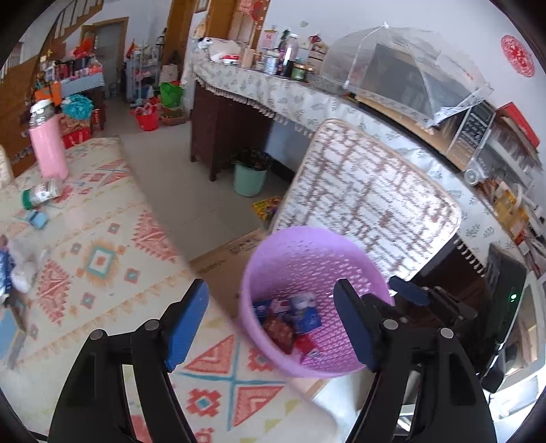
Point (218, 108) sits 113.9 cm from the camera.
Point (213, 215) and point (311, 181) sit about 93.0 cm from each other.
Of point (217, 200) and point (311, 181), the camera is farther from point (217, 200).
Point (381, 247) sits 45.7 cm from the camera.
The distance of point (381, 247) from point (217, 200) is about 118.9 cm.
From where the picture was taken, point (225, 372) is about 16.7 cm away.
